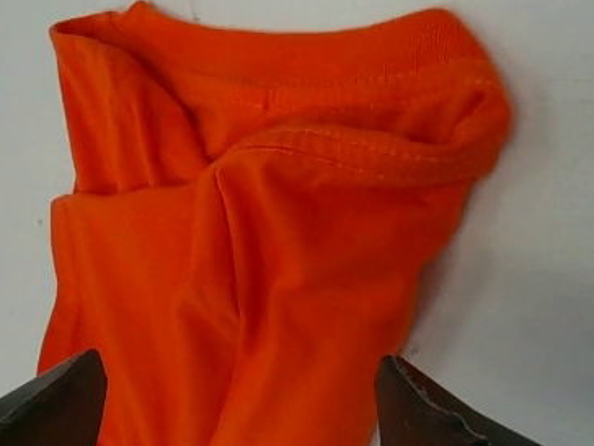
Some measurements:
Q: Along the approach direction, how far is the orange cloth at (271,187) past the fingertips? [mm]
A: 71
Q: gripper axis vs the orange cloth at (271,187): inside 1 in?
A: Yep
